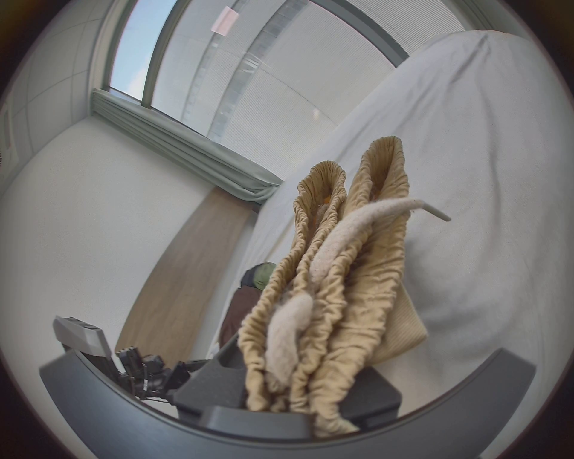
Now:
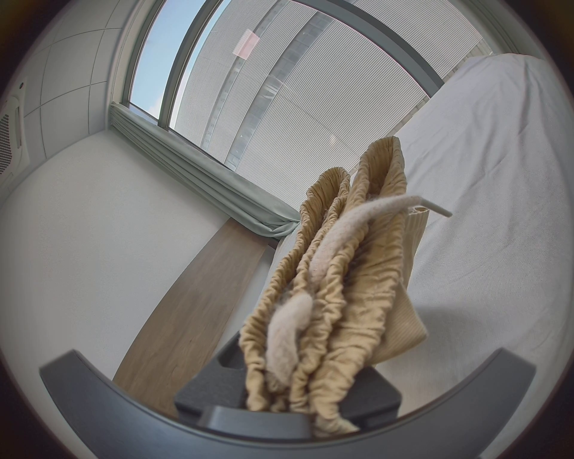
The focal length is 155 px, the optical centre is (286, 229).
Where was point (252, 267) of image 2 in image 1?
[238, 227]
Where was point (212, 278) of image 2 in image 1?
[203, 239]
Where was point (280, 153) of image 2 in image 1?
[259, 123]
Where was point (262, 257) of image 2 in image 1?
[247, 220]
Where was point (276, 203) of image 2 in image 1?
[257, 169]
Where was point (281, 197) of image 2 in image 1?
[262, 164]
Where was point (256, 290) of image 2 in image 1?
[243, 248]
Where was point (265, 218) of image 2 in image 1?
[248, 184]
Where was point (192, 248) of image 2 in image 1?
[182, 214]
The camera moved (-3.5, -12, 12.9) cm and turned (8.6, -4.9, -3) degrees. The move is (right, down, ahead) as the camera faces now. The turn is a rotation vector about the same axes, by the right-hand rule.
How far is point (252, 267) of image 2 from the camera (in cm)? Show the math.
Same point in image 1: (238, 227)
Lens distortion: small
With the camera's turn undone = (238, 227) rotated by (-8.6, 4.9, 3) degrees = (251, 248)
Parallax in y = 248 - 267 = -19 px
Pixels from centre = 248 - 229 = 19 px
Depth = (focal length * move down - pixels from centre * move ahead) / parallax = (155 * (-12) - 19 * 12.9) / (-19) = (-1860 - 245.1) / (-19) = -2105.1 / (-19) = 110.8 cm
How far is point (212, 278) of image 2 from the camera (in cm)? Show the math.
Same point in image 1: (203, 239)
Lens distortion: too large to triangulate
Estimated depth: about 90.4 cm
